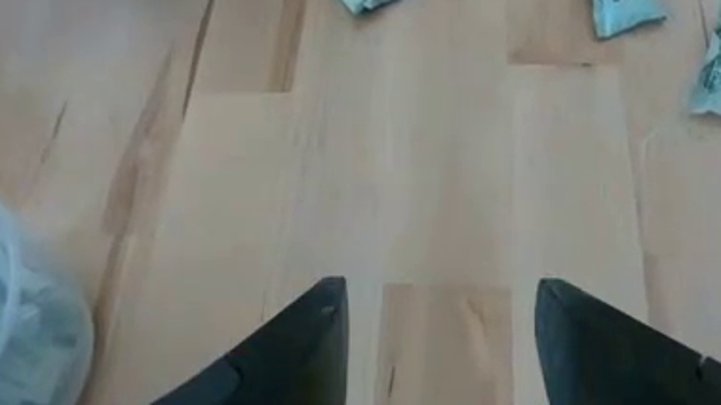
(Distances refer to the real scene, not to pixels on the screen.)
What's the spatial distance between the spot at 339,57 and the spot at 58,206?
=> 5.0 in
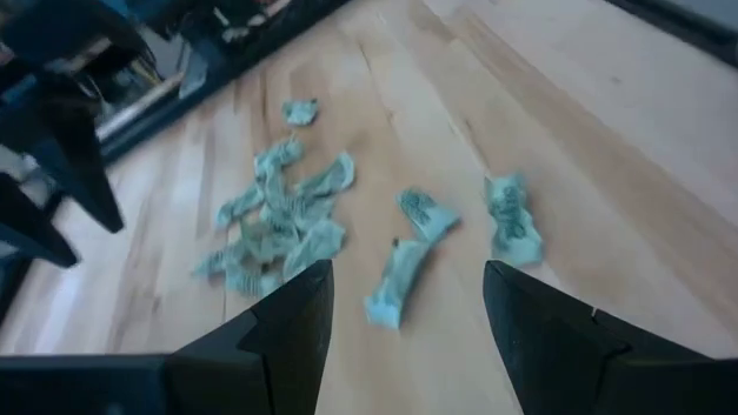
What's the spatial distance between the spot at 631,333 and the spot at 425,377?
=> 5.8 in
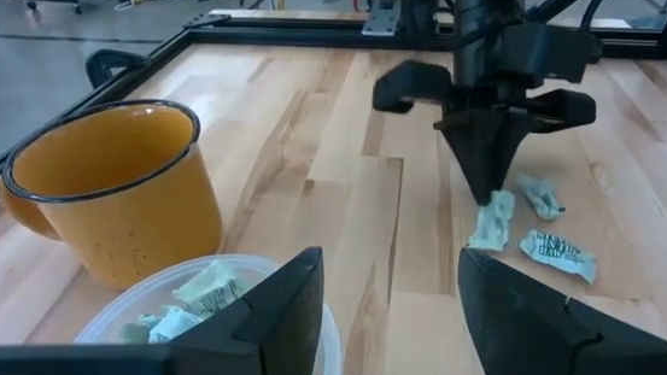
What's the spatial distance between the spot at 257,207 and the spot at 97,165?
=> 4.7 in
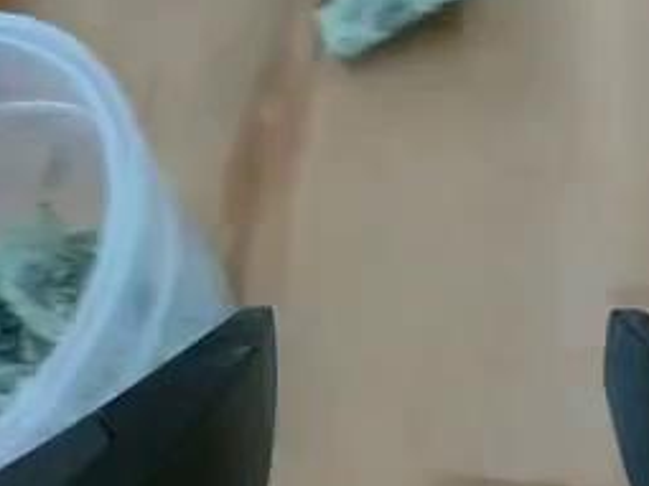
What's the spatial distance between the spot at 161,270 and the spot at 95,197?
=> 3.8 in
